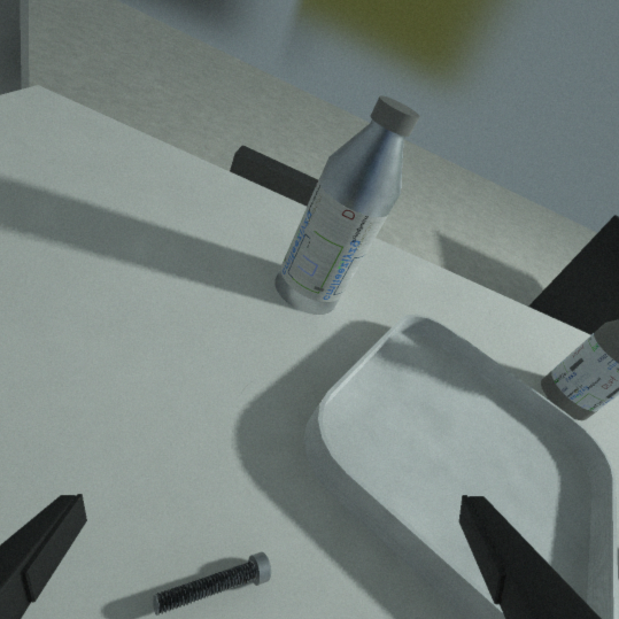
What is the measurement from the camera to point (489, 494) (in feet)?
0.951

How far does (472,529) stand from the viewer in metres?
0.109

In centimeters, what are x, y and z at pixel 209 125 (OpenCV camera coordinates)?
(-62.3, -114.6, 269.4)

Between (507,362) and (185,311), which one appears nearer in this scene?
(185,311)

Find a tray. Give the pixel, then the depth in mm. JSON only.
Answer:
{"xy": [454, 445], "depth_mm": 311}

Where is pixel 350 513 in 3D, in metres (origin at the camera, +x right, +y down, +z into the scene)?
(0.023, 0.115, 0.243)

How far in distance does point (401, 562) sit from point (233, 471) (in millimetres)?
103

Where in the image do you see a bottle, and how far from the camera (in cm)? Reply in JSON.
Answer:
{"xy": [346, 210], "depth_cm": 30.4}

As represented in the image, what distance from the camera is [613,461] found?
377 millimetres

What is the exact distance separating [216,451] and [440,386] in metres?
0.197

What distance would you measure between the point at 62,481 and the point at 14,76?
157.3 cm

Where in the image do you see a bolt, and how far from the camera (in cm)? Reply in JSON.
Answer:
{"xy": [214, 583], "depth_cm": 18.3}

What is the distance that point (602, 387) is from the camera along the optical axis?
37.7cm

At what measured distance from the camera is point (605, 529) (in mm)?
288

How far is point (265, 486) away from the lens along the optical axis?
0.235 metres

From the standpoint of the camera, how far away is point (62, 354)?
246mm

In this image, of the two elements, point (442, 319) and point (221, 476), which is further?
point (442, 319)

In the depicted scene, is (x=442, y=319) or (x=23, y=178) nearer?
(x=23, y=178)

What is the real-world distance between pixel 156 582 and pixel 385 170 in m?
0.264

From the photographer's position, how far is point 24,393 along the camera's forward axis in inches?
8.70
